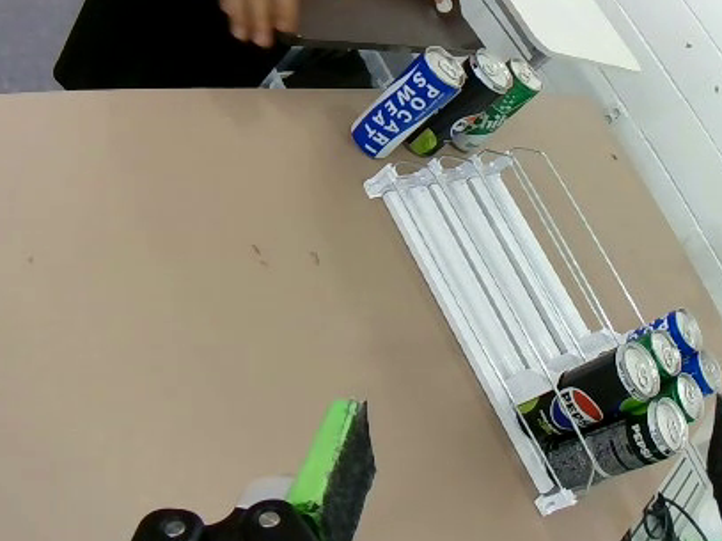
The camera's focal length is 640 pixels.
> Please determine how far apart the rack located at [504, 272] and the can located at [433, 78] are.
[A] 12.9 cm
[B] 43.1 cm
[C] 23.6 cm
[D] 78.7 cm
[C]
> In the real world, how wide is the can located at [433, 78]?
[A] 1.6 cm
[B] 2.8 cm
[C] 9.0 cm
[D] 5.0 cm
[D]
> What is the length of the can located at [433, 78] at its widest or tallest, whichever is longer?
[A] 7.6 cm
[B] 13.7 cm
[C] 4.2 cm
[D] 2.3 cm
[B]
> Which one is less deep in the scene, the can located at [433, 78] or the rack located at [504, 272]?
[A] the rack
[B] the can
[B]
